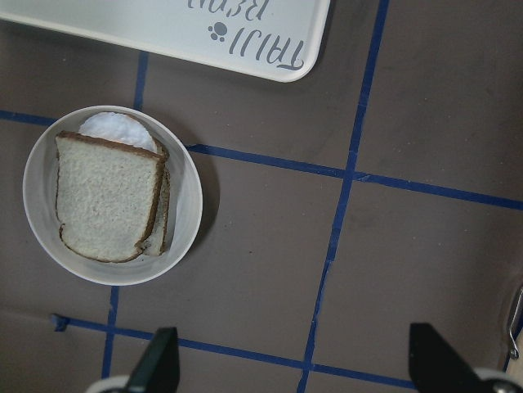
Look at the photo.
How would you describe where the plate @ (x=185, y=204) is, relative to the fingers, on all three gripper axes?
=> left by 10.0 cm / up by 1.9 cm / forward by 27.1 cm
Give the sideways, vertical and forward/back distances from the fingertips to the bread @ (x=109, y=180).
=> left by 17.2 cm / up by 4.8 cm / forward by 24.0 cm
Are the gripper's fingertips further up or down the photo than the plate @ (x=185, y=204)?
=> down
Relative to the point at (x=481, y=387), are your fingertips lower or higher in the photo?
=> higher
